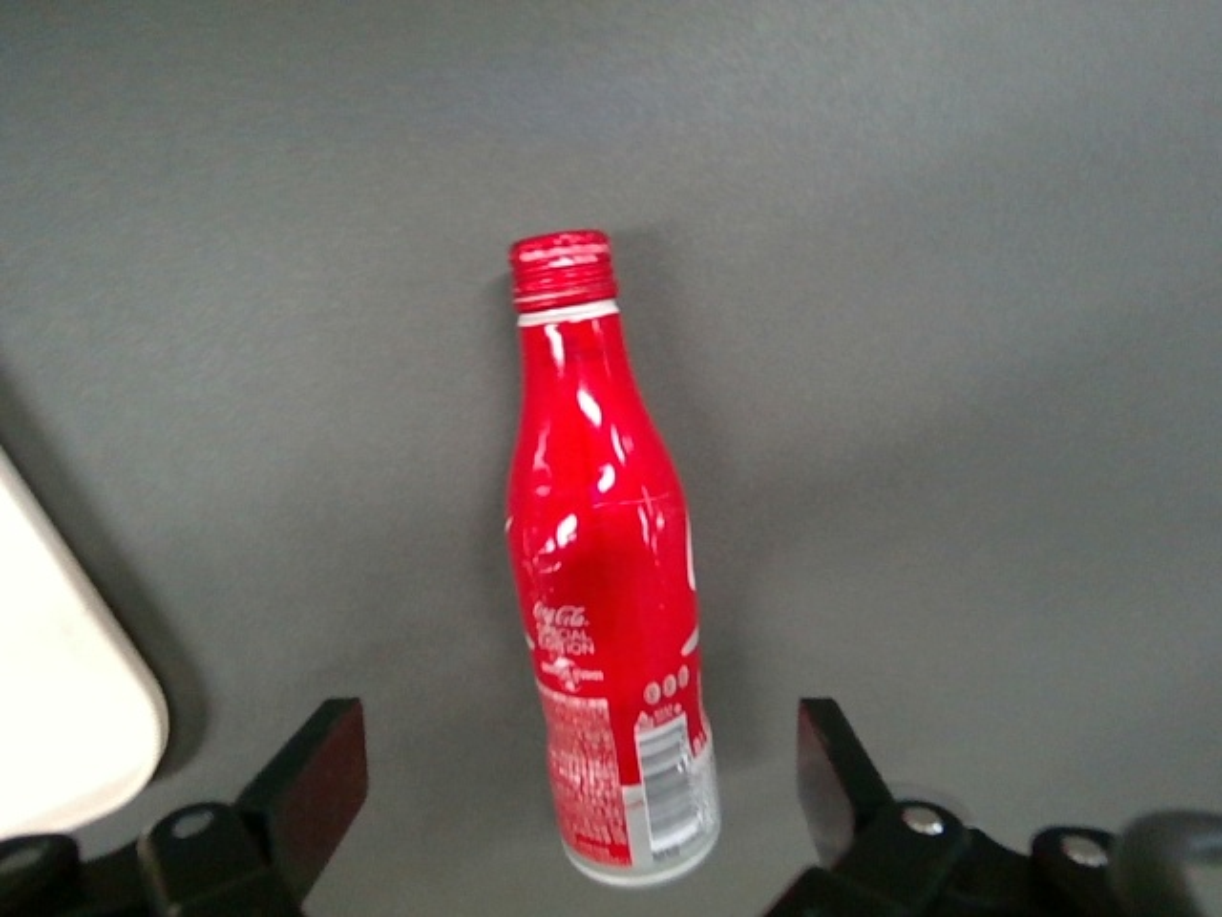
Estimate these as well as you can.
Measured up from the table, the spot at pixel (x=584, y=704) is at 4.4 cm.
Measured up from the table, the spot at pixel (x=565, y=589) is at 4.4 cm.
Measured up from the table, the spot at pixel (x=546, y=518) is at 4.1 cm.
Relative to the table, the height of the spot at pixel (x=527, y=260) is 3.4 cm.
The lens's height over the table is 22.7 cm.
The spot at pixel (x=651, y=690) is 4.5 cm above the table.
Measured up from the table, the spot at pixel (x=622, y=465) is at 4.1 cm.
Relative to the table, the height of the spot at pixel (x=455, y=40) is 0.0 cm.
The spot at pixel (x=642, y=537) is 4.4 cm above the table.
